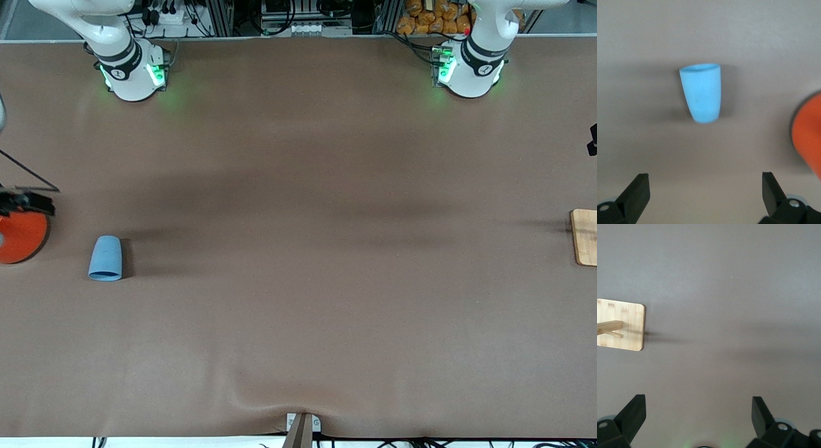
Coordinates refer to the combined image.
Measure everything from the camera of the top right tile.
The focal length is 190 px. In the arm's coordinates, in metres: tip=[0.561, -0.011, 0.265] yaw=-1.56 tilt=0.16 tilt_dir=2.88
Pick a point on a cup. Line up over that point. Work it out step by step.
Cup: pixel (701, 92)
Going straight down, the gripper lands at: (716, 107)
Gap right in the picture: about -0.026 m
Gap up in the picture: about 0.032 m
Picture right, in the arm's axes = (cos(yaw), sin(yaw)) = (cos(-1.56), sin(-1.56)) = (0.011, -1.000)
Picture up, in the arm's axes = (-sin(yaw), cos(yaw)) = (1.000, 0.011)
Move = gap right * picture right + gap up * picture up = -0.026 * (0.011, -1.000) + 0.032 * (1.000, 0.011) = (0.032, 0.026) m
Target = tip + move = (0.561, -0.011) + (0.032, 0.026) = (0.593, 0.015) m
Distance to move = sqrt(0.032^2 + 0.026^2) = 0.041 m
Lined up before moving (within 0.02 m)? 0.041 >= 0.02, so no
